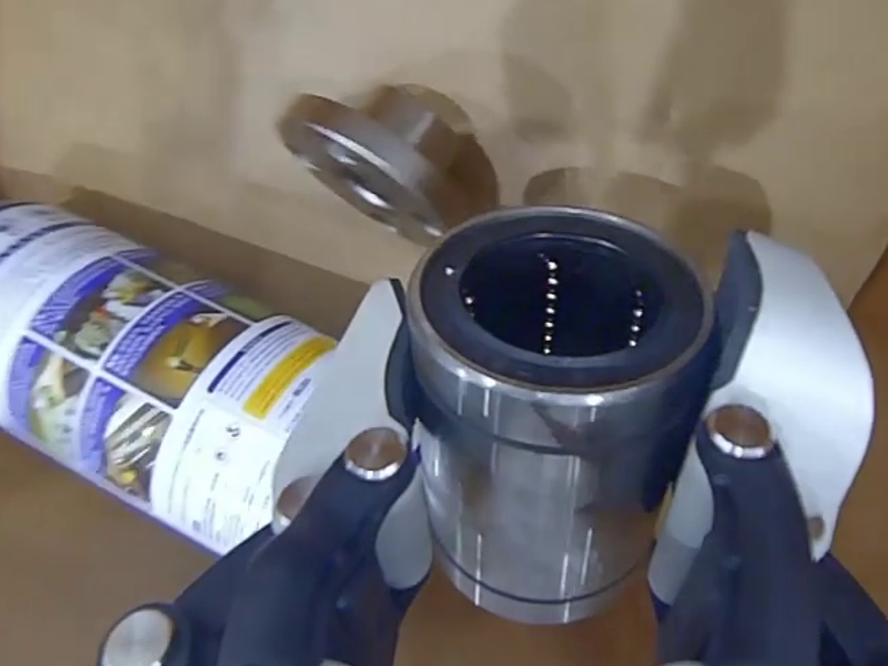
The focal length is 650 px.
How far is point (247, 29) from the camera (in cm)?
18.0
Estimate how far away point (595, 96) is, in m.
0.17
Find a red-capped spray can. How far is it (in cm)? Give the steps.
Position in the image: (94, 356)
Edges: (46, 457), (146, 249)
Apparent span = sqrt((146 - 46)^2 + (457 - 249)^2) = 231 px
Real span ≈ 6.2 cm
Depth = focal length * real span / apparent span = 650 * 6.2 / 231 = 17.4 cm
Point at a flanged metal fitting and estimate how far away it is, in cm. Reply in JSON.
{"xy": [385, 155], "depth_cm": 14.9}
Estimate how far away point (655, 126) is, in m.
0.17
